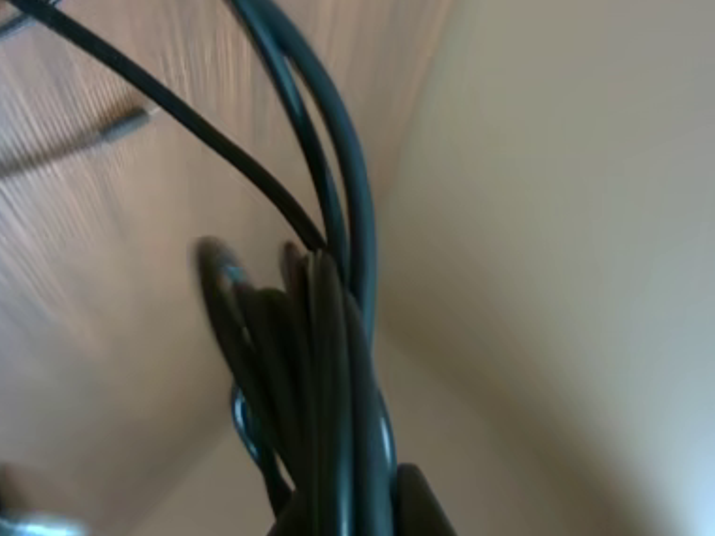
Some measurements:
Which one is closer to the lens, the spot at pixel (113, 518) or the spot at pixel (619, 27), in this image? The spot at pixel (619, 27)
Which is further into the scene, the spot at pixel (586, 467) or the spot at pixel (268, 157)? The spot at pixel (586, 467)
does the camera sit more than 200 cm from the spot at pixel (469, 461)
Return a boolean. False
